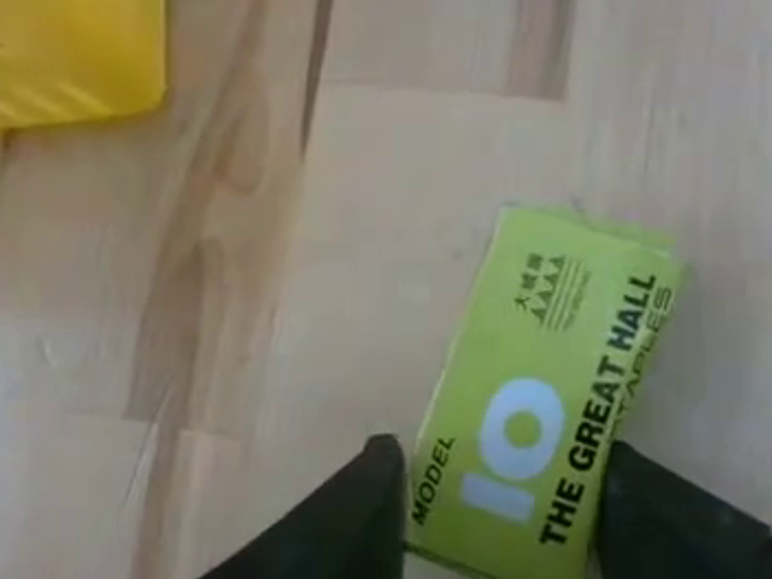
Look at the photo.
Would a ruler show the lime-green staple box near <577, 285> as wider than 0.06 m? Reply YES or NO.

NO

